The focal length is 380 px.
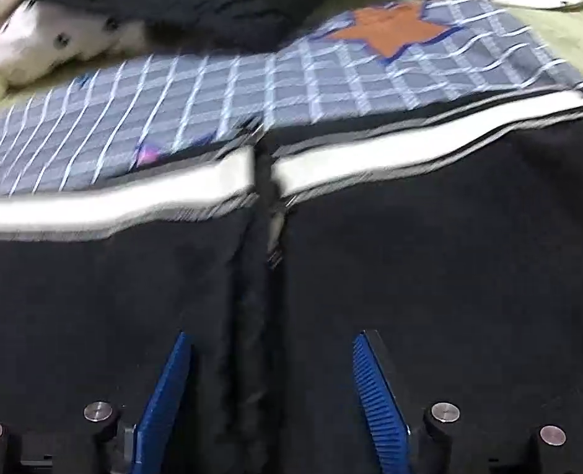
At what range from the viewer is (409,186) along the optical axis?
0.22m

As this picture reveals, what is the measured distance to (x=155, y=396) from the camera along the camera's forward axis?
8.4cm

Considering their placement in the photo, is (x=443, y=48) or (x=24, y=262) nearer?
(x=24, y=262)

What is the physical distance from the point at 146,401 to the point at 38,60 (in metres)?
0.71

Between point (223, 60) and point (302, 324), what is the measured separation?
373mm

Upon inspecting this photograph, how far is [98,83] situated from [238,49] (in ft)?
0.67

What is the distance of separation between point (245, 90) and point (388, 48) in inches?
6.84

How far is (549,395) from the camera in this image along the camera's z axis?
129 mm

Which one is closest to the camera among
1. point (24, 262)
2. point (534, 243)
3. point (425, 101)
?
point (534, 243)

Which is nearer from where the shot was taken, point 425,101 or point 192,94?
point 425,101

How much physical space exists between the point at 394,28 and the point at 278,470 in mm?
473

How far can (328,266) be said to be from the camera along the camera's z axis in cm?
19.7

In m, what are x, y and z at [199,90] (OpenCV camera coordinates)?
(-0.099, -0.162, 0.391)

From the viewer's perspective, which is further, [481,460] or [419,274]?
[419,274]

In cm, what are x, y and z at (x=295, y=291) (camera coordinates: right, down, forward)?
(0.2, 2.7, 18.9)

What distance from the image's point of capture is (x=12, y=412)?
0.474 feet

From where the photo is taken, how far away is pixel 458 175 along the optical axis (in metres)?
0.21

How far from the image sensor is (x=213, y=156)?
0.861ft

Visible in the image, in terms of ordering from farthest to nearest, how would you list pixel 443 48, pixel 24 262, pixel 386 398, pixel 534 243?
pixel 443 48 > pixel 24 262 > pixel 534 243 > pixel 386 398

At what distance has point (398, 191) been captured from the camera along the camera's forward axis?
8.70 inches

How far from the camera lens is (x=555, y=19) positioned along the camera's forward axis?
0.46 m

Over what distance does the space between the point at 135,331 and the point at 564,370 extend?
0.697 ft

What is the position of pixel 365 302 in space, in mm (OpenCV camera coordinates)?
(36, 32, 181)
